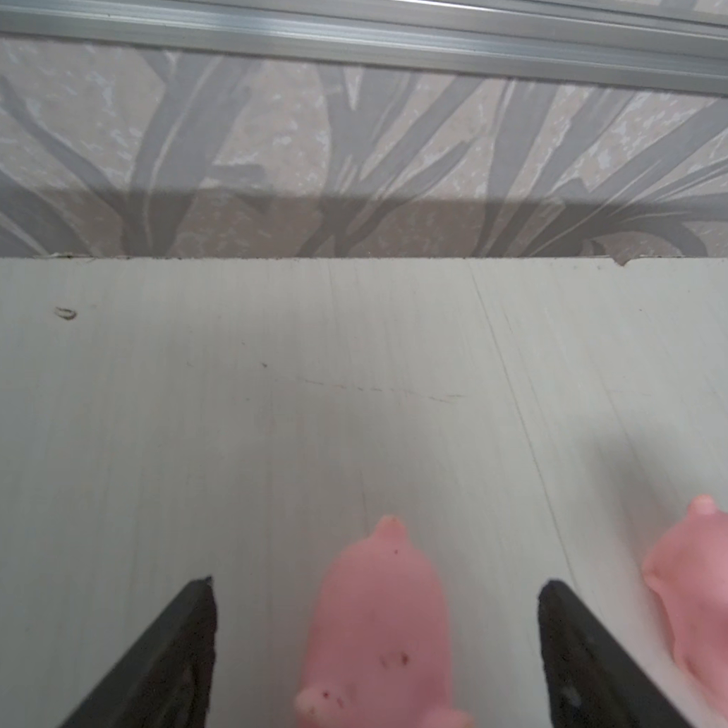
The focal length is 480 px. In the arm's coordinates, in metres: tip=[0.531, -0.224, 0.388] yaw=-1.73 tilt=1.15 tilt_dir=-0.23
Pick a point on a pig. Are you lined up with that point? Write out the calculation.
Pig: pixel (379, 642)
Spot straight below the gripper: (379, 613)
Error right in the image: about 0.000 m
Error up in the image: about -0.006 m
Image right, in the arm's axes = (cos(yaw), sin(yaw)) = (cos(-1.73), sin(-1.73)) = (-0.159, -0.987)
Image up, in the arm's axes = (-sin(yaw), cos(yaw)) = (0.987, -0.159)
Move = error right * image right + error up * image up = 0.000 * (-0.159, -0.987) + (-0.006) * (0.987, -0.159) = (-0.006, 0.001) m
New position = tip + move = (0.531, -0.224) + (-0.006, 0.001) = (0.525, -0.223) m
Distance to move = sqrt((-0.006)^2 + 0.001^2) = 0.006 m
Lined up (within 0.02 m)? 0.006 < 0.02, so yes
